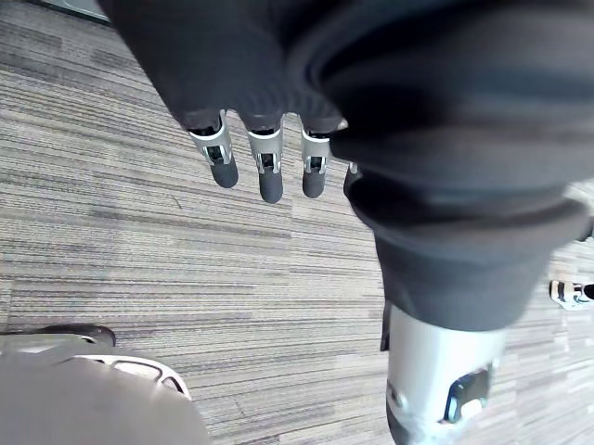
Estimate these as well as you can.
The spot at pixel 216,223 is how far from the camera?
0.551 m
As seen in the photo, which lies farther from the camera: the spot at pixel 102,301 or the spot at pixel 276,394?
the spot at pixel 276,394
How far is the spot at pixel 176,260 located from the spot at pixel 99,336?
0.166 m
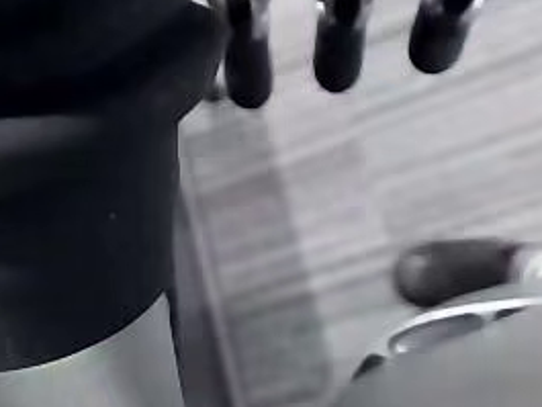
The spot at pixel 48,313 is how far from the camera?
0.065 m
How far is the spot at pixel 293,358 located from the spot at pixel 514,148?
0.285 m
